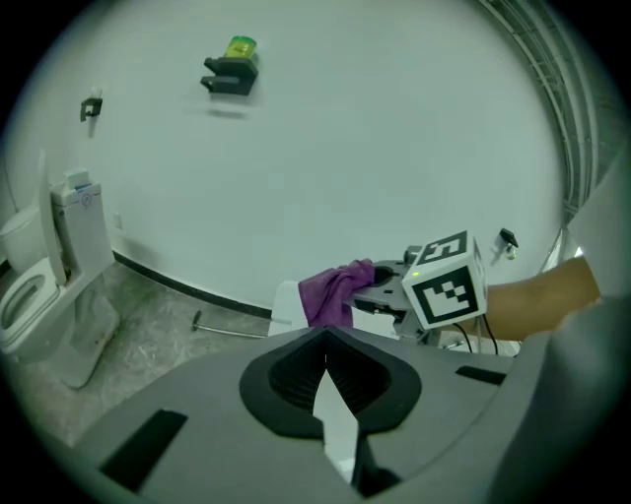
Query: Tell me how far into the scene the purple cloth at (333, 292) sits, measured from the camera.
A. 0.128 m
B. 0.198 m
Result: B
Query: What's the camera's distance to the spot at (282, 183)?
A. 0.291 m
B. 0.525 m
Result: B
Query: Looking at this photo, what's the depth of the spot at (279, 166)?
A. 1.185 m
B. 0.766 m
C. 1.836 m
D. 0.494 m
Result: D
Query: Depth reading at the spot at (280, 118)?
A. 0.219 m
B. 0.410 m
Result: B
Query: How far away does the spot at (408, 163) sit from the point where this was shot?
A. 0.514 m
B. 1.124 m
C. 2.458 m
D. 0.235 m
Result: A
